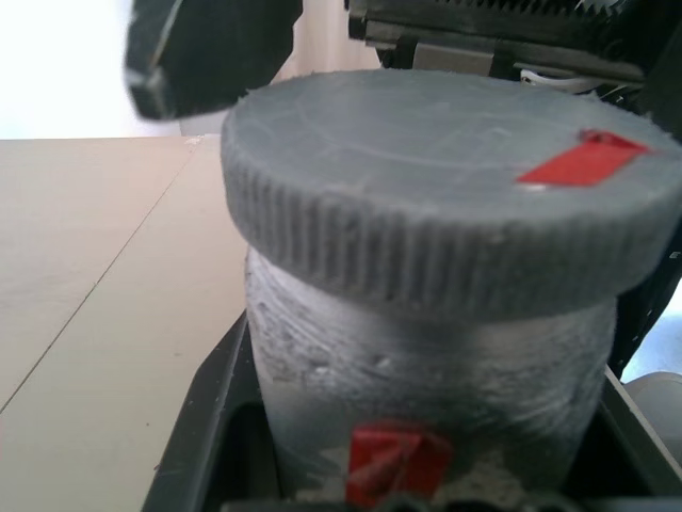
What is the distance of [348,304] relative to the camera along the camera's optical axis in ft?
0.174

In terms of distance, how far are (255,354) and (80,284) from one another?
31.6 cm

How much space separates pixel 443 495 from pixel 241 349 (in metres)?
0.038

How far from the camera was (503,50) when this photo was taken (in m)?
0.084

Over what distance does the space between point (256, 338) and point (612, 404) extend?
55 mm

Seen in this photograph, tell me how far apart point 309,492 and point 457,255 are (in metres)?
0.042

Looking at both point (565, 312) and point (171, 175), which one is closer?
point (565, 312)

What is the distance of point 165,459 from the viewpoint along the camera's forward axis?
0.055 metres

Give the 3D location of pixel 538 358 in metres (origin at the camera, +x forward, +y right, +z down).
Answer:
(0.055, 0.026, 0.013)

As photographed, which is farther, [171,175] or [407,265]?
[171,175]

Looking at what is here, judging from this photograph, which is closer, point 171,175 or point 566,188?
point 566,188

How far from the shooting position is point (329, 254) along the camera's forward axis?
4.9 cm

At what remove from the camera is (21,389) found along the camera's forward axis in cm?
24.2

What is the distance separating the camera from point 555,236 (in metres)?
0.044

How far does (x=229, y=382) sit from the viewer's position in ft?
0.207

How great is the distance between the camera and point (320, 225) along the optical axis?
0.048m

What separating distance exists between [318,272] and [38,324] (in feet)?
1.023

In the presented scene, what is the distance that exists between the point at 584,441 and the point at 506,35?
7.5 centimetres

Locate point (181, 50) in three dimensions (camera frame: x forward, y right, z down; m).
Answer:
(0.070, -0.026, -0.035)

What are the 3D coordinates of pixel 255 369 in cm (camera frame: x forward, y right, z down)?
(6.5, -1.3, 1.7)

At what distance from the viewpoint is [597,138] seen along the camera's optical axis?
59mm
